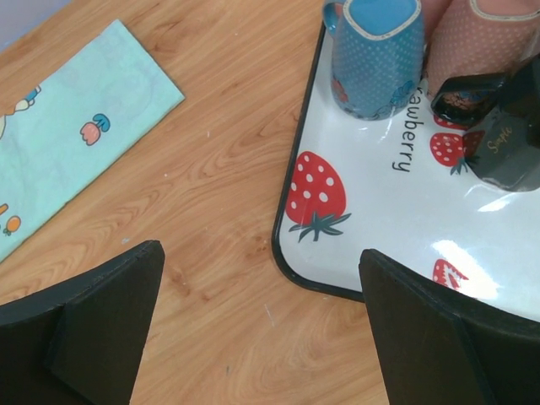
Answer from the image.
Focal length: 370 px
### To grab the blue mug @ (375, 27) from the side while staying clear of the black mug @ (537, 107), approach from its left or right side, camera's view?
a: right
b: left
b

### Cutting a strip off one side of this photo to lose the blue mug @ (375, 27) but keep the black mug @ (537, 107), which side should I cut, left or right?
a: right
b: left
b

### If the robot must leave behind whichever item appears nearer the top of the photo, which of the black mug @ (537, 107) or the blue mug @ (375, 27) does it take?
a: the black mug
b: the blue mug
a

